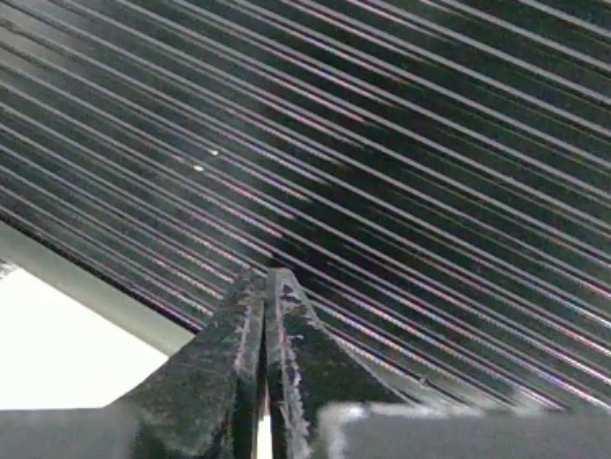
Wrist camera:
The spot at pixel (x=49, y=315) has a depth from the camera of 260 millimeters.
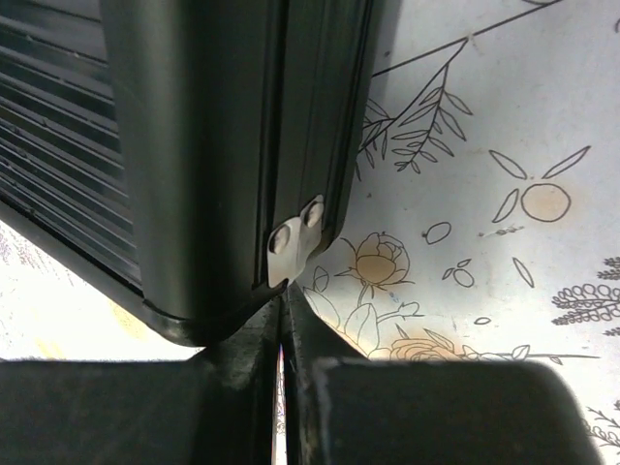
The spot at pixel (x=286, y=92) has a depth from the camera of 66 millimeters.
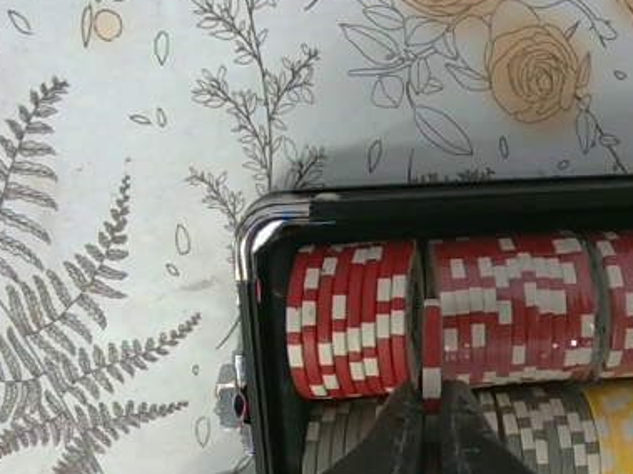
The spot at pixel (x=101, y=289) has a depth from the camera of 218 millimeters.
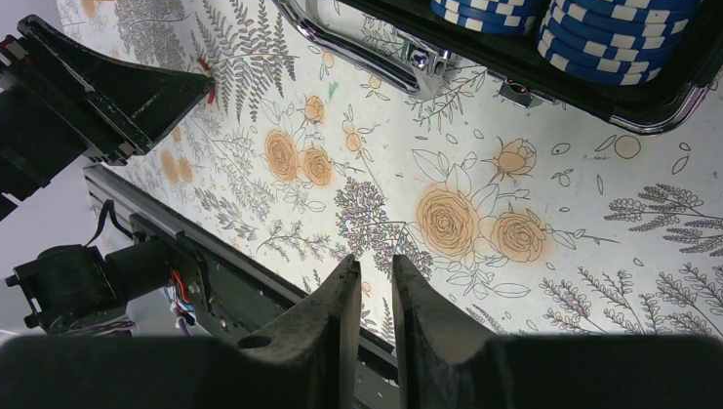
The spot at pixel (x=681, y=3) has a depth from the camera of 109 millimeters.
